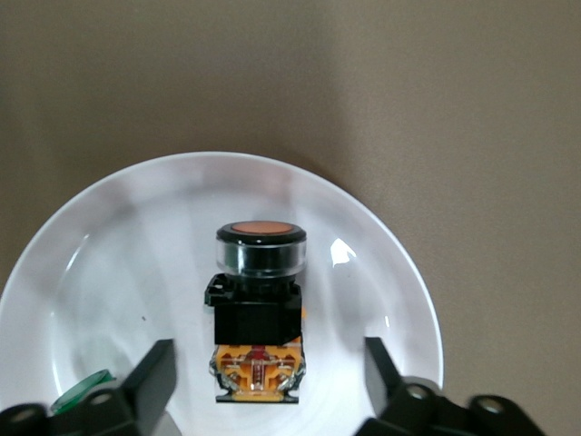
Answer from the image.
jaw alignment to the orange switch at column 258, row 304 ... Left: 0.2 cm; up: 3.4 cm
